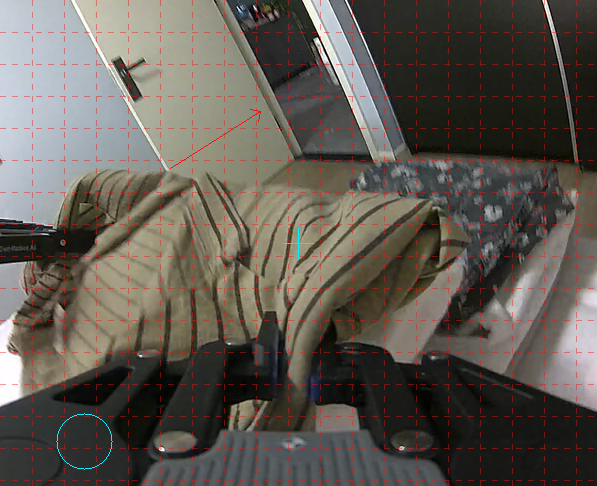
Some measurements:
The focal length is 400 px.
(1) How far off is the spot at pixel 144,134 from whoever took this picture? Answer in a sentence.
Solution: The camera is 1.77m from the spot at pixel 144,134.
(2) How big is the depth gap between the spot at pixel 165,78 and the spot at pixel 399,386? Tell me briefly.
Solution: About 1.66m further away.
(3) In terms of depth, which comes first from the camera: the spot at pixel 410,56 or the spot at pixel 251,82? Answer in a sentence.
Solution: The nearer one is the spot at pixel 410,56.
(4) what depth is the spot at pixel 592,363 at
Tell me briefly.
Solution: 0.28m from the camera.
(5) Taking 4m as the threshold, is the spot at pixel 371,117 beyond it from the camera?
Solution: nope
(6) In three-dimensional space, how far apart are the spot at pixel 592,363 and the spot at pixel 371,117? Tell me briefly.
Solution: Best guess: 1.61m.
